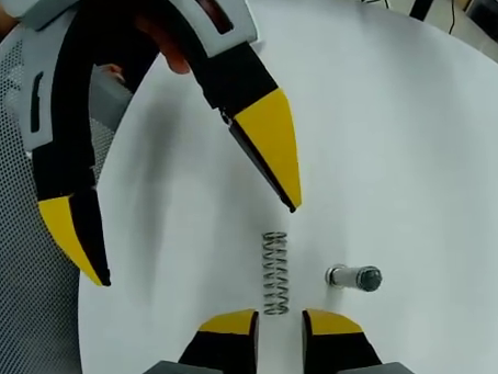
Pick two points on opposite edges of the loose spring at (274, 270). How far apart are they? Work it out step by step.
Physical span ≈ 5.4 cm
Opposite edges: (274, 231), (276, 315)
Span in the image = √((276 − 274)² + (315 − 231)²) = 84 px
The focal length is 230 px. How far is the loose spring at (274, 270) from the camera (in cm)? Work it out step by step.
Distance = focal length × physical span ÷ span in the image = 230 × 5.4 ÷ 84 = 14.8 cm
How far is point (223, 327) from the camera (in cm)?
8.7
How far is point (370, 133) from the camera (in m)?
0.173
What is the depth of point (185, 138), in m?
0.173
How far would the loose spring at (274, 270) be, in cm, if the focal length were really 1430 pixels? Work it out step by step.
Distance = focal length × physical span ÷ span in the image = 1430 × 5.4 ÷ 84 = 91.9 cm
